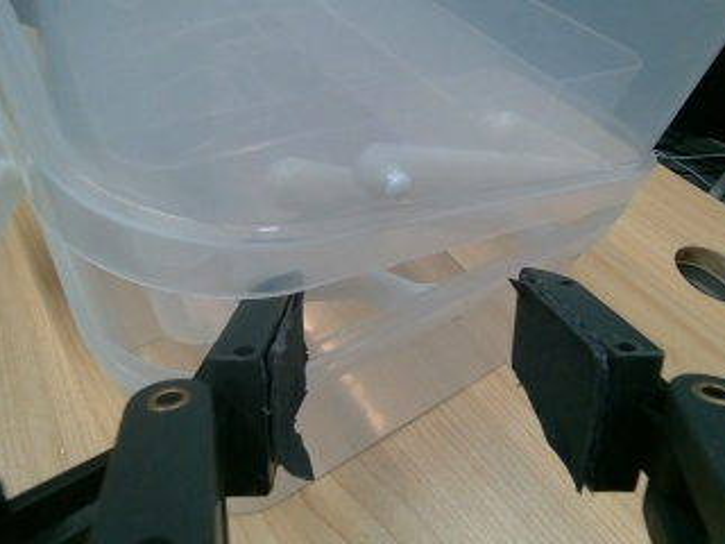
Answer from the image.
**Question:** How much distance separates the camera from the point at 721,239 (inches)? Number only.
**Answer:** 13.2

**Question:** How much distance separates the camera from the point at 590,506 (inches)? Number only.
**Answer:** 7.8

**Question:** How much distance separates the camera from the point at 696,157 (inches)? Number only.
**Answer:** 66.7

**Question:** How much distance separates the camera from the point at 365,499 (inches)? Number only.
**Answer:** 7.5

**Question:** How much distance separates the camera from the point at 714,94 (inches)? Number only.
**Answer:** 67.1

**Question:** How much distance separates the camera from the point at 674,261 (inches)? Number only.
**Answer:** 12.3

